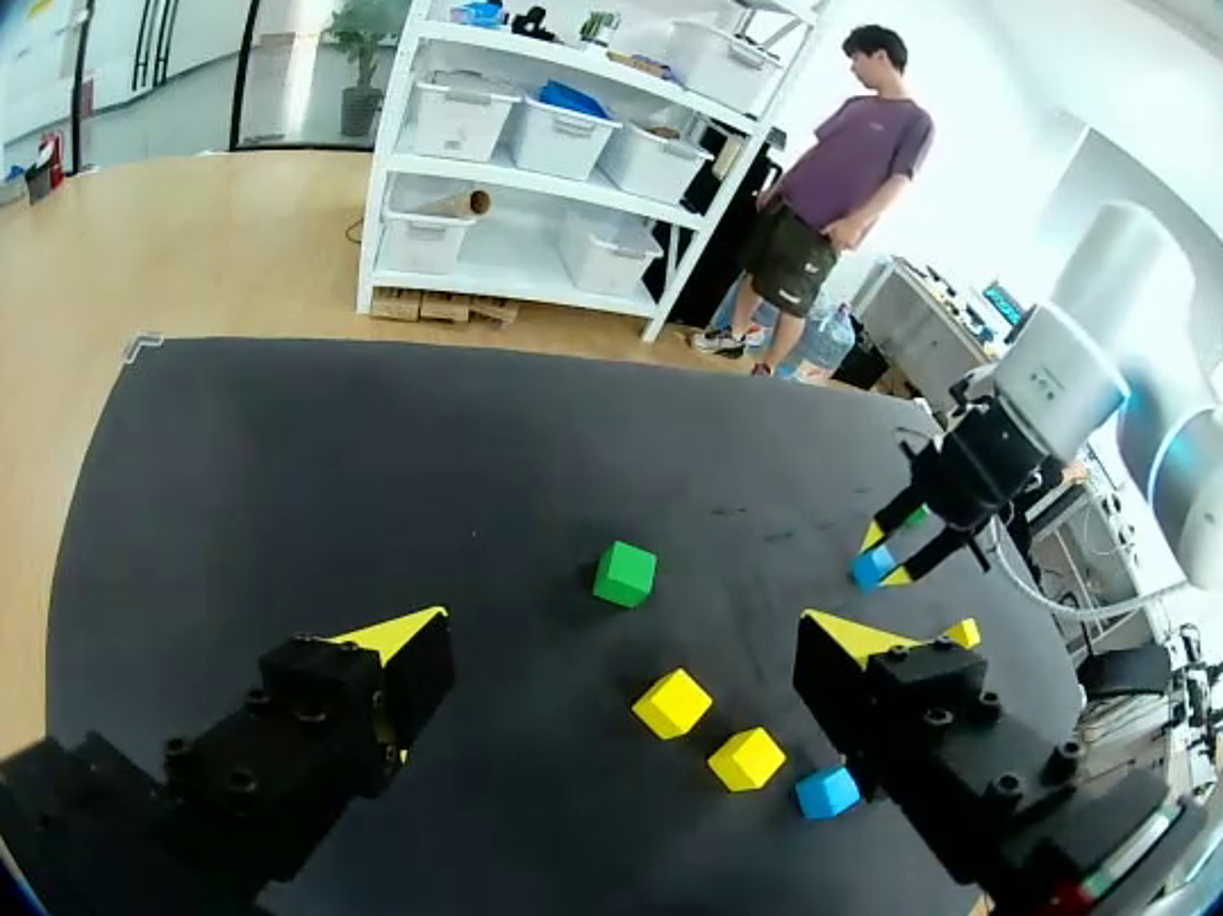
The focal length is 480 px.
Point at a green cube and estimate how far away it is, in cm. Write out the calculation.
Pixel: (628, 569)
Opposite edges: (616, 604), (635, 547)
Size in the image = √((635 − 616)² + (604 − 547)²) = 60 px
Actual size ≈ 3.9 cm
Depth = focal length × actual size ÷ size in the image = 480 × 3.9 ÷ 60 = 31.2 cm
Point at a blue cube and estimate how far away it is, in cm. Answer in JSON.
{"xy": [824, 794], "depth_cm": 23.0}
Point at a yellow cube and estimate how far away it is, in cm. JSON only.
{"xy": [674, 703], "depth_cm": 24.5}
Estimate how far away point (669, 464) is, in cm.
41.5
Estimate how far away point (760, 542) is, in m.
0.40
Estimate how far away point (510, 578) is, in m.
0.29
